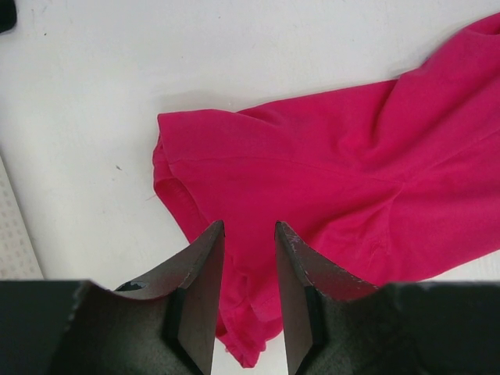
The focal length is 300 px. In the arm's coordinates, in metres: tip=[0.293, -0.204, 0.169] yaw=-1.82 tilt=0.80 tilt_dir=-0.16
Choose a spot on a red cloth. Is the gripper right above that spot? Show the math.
Red cloth: at (380, 171)
Spot straight below the gripper: (259, 206)
Offset right in the image: about 0.107 m
Offset up in the image: about 0.034 m
Image right, in the arm's axes = (cos(yaw), sin(yaw)) = (cos(-1.82), sin(-1.82)) = (-0.247, -0.969)
Image up, in the arm's axes = (-sin(yaw), cos(yaw)) = (0.969, -0.247)
Move = offset right * image right + offset up * image up = 0.107 * (-0.247, -0.969) + 0.034 * (0.969, -0.247) = (0.007, -0.112) m
Goal = tip + move = (0.293, -0.204) + (0.007, -0.112) = (0.300, -0.316) m
Length of the move = sqrt(0.007^2 + (-0.112)^2) = 0.112 m
Lined up (within 0.02 m)? 0.112 >= 0.02, so no
